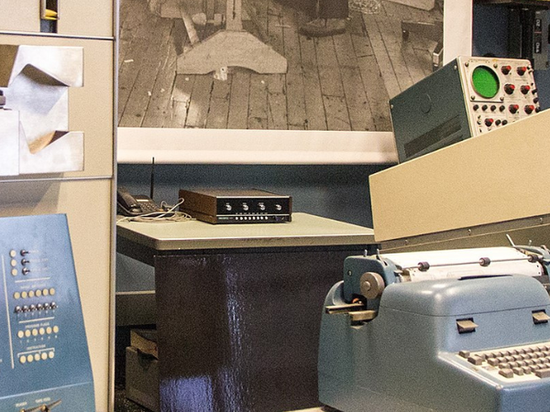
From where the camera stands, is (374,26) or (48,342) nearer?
(48,342)

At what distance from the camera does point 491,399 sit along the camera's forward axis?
140cm

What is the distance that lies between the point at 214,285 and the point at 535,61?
2.17 meters

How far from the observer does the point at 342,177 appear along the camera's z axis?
3.52 m

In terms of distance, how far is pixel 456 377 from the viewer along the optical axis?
1435 mm

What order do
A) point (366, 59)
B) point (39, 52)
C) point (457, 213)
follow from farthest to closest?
point (366, 59)
point (457, 213)
point (39, 52)

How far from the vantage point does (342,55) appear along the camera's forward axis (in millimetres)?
3397

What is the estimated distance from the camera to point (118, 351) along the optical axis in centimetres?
279

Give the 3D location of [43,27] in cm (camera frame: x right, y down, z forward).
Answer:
(-35, -27, 148)

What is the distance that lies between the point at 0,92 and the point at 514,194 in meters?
1.00

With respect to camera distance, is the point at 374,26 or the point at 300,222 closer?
the point at 300,222

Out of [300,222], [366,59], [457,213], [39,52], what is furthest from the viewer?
[366,59]

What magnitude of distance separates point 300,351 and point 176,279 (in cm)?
36

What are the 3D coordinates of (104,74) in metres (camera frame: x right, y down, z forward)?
(-0.27, -0.20, 1.55)

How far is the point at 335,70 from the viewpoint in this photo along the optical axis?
3.39 metres

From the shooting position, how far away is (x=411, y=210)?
7.17ft

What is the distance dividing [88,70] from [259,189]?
1.61 m

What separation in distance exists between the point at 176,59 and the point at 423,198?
115 centimetres

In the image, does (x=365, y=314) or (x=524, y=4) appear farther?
(x=524, y=4)

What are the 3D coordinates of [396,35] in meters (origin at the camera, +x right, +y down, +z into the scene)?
(0.41, -0.59, 3.53)

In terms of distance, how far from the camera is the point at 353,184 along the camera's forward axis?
11.7ft

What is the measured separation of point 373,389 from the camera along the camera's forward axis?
61.8 inches

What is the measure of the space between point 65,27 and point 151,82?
149 centimetres
